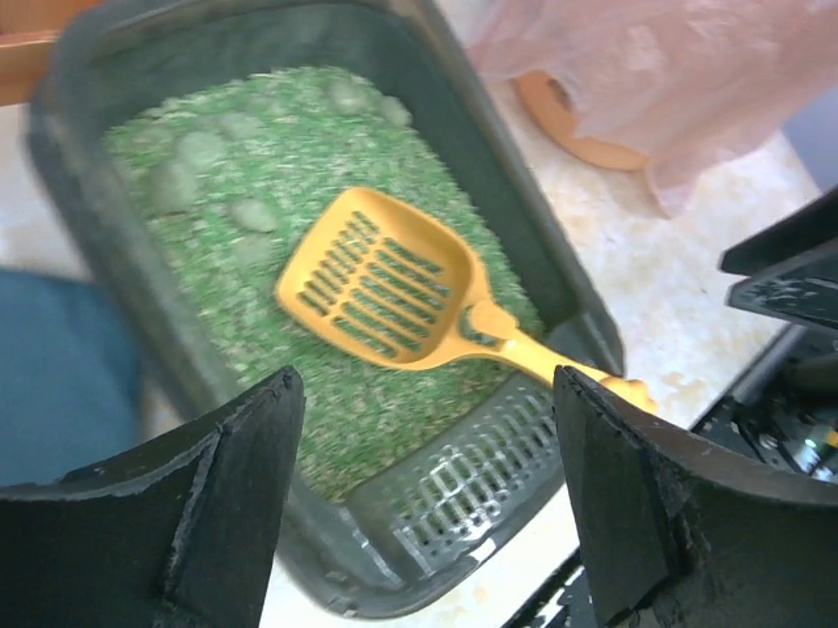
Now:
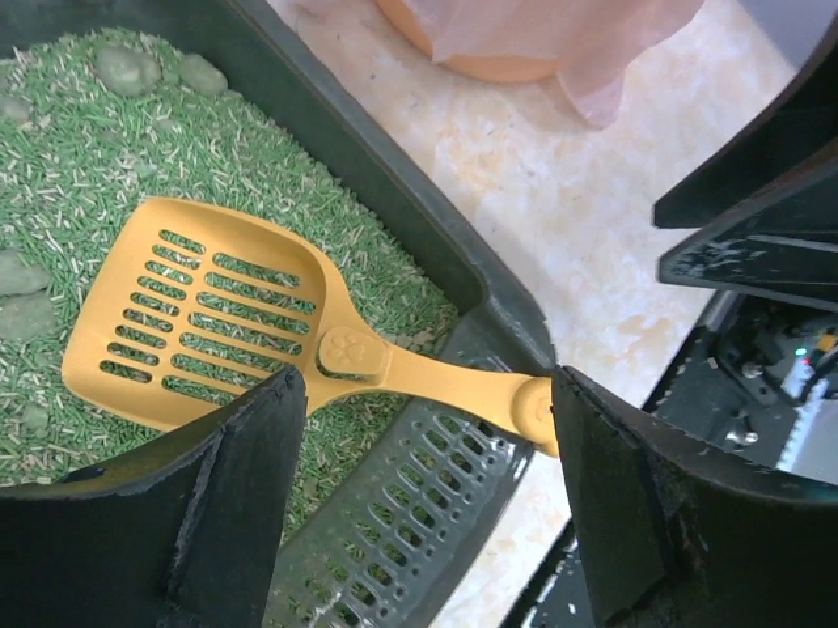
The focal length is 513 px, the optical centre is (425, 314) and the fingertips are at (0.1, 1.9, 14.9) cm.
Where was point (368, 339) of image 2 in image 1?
[503, 314]
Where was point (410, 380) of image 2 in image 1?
[523, 356]
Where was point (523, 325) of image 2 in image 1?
[605, 339]
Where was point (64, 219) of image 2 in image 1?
[293, 187]
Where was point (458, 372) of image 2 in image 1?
[558, 359]
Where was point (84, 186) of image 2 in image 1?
[309, 168]
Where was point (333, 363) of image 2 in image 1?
[478, 324]
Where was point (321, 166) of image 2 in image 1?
[465, 195]
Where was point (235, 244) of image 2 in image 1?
[401, 233]
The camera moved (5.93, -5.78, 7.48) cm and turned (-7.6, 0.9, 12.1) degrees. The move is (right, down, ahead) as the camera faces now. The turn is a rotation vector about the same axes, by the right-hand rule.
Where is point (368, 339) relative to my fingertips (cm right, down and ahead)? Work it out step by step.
Same point in image 1: (503, 314)
Lens distortion: small
Without the rotation = (503, 314) rotated by (7.6, -0.9, -12.1) degrees = (487, 230)
Disparity in x = 487 - 368 = 119 px
Pixels from centre = 487 - 425 = 62 px
Depth = (focal length * move right - pixels from centre * move ahead) / disparity = (513 * 5.93 - 62 * 7.48) / 119 = (3042.09 - 463.76) / 119 = 2578.33 / 119 = 21.7 cm
Right of the camera = (x - centre x) * depth / focal length = (368 - 425) * 21.7 / 513 = -2.4 cm
Down from the camera = (y - centre y) * depth / focal length = (339 - 314) * 21.7 / 513 = 1.1 cm
From the fingertips = (right, down, depth) - fingertips = (-2.4, 1.1, 21.7) - (0.1, 1.9, 14.9) = (-2.5, -0.8, 6.8) cm
Between the fingers? no
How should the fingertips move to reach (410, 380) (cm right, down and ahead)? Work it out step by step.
Same point in image 1: (523, 356)
Lens distortion: small
Without the rotation = (523, 356) rotated by (7.6, -0.9, -12.1) degrees = (514, 268)
Disparity in y = 268 - 380 = -112 px
Pixels from centre = 268 - 314 = -46 px
Depth = (focal length * move down - pixels from centre * move ahead) / disparity = (513 * (-5.78) - (-46) * 7.48) / (-112) = (-2965.14 - (-344.08)) / (-112) = -2621.06 / (-112) = 23.4 cm
Right of the camera = (x - centre x) * depth / focal length = (410 - 425) * 23.4 / 513 = -0.7 cm
Down from the camera = (y - centre y) * depth / focal length = (380 - 314) * 23.4 / 513 = 3.0 cm
From the fingertips = (right, down, depth) - fingertips = (-0.7, 3.0, 23.4) - (0.1, 1.9, 14.9) = (-0.8, 1.1, 8.5) cm
Between the fingers? no
